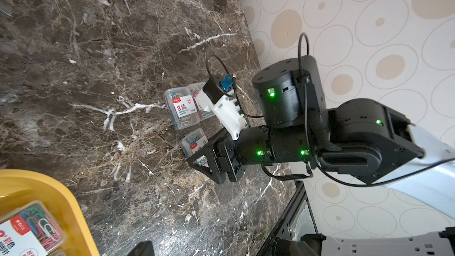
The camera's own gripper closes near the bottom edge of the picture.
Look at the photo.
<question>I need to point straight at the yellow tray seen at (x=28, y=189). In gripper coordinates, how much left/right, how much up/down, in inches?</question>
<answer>Left 7.7 in, down 1.2 in</answer>
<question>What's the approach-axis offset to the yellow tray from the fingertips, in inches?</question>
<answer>3.3 in</answer>
